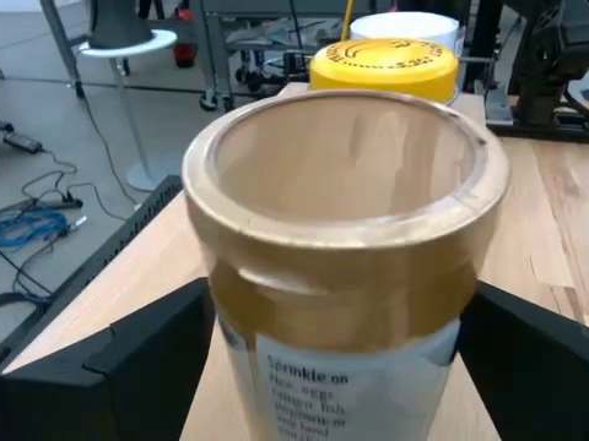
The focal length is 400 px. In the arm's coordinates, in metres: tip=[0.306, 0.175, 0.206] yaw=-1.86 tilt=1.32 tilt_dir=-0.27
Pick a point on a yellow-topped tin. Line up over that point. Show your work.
Yellow-topped tin: at (396, 65)
Spot straight below the gripper: below the image
Gap right in the image ≈ 0.025 m
Gap up in the image ≈ 0.056 m
Image right, in the arm's axes = (cos(yaw), sin(yaw)) = (cos(-1.86), sin(-1.86)) = (-0.285, -0.958)
Image up, in the arm's axes = (-sin(yaw), cos(yaw)) = (0.958, -0.285)
Move = gap right · image right + gap up · image up = 0.025 · (-0.285, -0.958) + 0.056 · (0.958, -0.285) = (0.047, -0.040) m
Target = tip + move = (0.306, 0.175) + (0.047, -0.040) = (0.353, 0.135) m
Length of the move = √(0.047² + (-0.040)²) = 0.062 m
Lined up already (within 0.02 m)? 0.062 ≥ 0.02, so no
